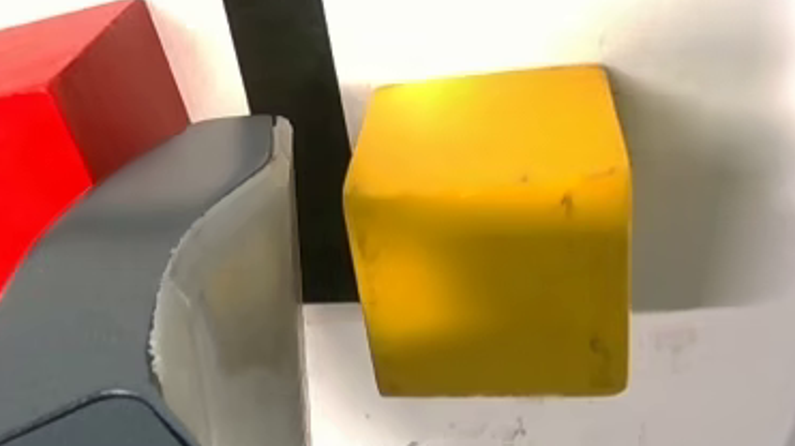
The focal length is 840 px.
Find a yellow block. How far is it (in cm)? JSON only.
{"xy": [487, 181], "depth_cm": 11.7}
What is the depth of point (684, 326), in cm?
16.9
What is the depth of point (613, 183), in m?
0.112
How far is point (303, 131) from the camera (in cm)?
16.3
